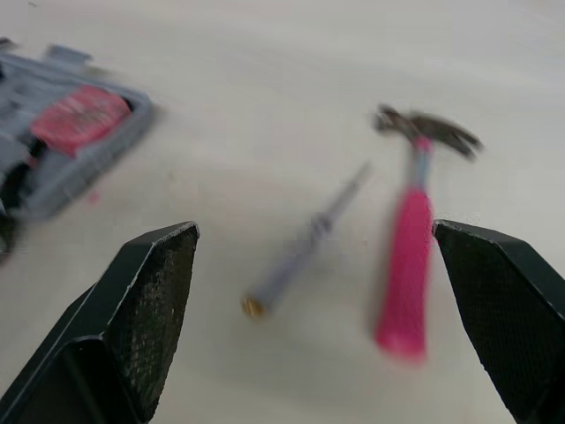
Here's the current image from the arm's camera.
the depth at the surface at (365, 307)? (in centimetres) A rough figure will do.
18 centimetres.
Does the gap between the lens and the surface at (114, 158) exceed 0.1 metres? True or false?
True
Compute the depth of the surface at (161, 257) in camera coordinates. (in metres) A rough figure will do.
0.07 metres or so.
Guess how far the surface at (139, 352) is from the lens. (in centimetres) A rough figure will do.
Close to 6 centimetres.
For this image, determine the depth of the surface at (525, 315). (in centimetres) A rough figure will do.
Around 6 centimetres.
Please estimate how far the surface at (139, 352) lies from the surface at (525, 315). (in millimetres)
I get 73 millimetres.
